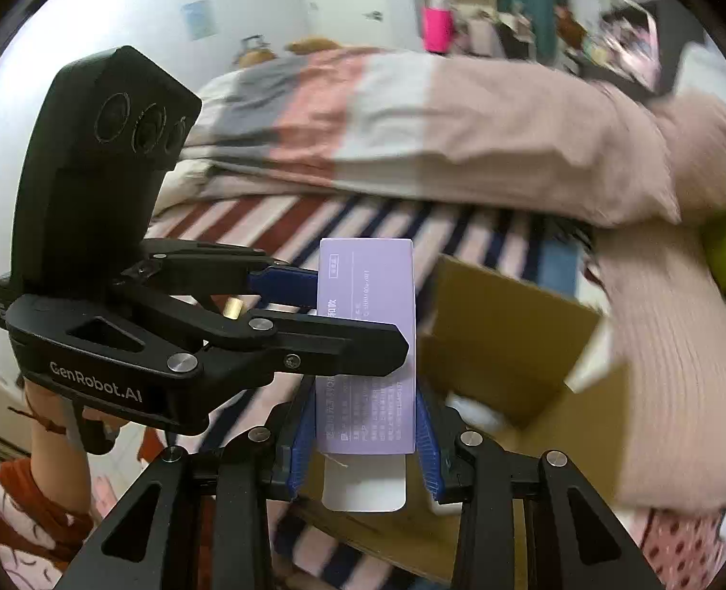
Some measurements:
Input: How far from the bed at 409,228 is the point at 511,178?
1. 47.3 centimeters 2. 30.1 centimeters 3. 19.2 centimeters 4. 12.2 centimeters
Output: 3
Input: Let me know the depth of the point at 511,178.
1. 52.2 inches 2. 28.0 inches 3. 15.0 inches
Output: 3
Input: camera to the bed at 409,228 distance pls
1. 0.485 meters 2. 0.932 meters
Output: 1
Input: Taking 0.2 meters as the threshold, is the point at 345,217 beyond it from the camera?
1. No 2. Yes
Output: 2
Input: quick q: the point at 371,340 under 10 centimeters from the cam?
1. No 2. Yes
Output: 2
